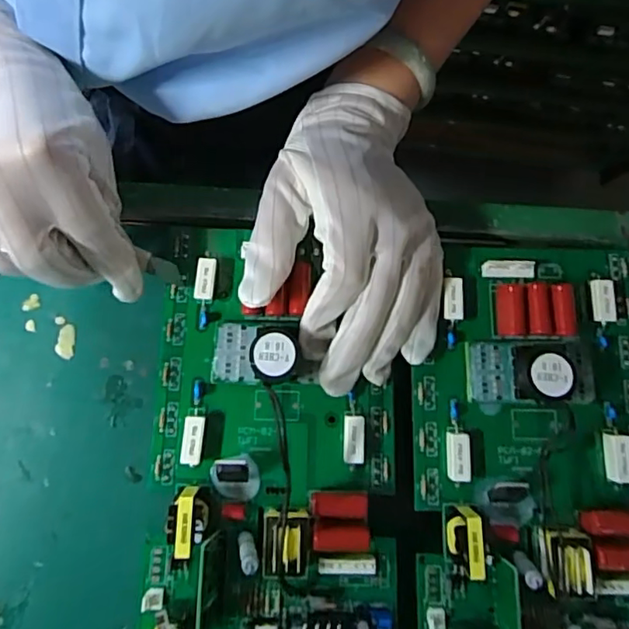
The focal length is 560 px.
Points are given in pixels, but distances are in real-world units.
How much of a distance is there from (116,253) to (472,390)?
198mm

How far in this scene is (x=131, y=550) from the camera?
0.34 meters

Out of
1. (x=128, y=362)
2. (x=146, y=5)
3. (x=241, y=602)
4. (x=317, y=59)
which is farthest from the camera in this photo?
(x=128, y=362)

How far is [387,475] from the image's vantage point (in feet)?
1.03

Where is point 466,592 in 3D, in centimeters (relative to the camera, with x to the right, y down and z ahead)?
(7.5, 13.2, 31.4)

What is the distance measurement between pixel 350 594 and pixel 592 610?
0.12 m

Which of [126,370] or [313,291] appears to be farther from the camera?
[126,370]

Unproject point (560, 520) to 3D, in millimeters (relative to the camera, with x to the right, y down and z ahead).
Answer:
(124, 99, 312)

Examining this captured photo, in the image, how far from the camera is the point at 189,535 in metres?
0.29

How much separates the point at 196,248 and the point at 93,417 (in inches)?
4.44

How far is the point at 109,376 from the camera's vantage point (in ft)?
1.11

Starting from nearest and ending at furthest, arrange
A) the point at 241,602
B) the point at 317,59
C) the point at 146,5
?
the point at 146,5 → the point at 317,59 → the point at 241,602

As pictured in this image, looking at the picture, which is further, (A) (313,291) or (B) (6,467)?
(B) (6,467)

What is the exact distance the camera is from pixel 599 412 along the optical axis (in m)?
0.31

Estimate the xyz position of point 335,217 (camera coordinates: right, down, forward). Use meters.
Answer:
(0.010, -0.050, 0.274)

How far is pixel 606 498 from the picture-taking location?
31.5 cm

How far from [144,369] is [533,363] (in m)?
0.21

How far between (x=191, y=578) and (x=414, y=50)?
1.011 feet

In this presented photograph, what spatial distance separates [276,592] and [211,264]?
0.16 meters

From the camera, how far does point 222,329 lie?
310 mm

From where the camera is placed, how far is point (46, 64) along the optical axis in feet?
0.82

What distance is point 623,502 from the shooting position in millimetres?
312

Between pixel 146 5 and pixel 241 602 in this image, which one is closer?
pixel 146 5
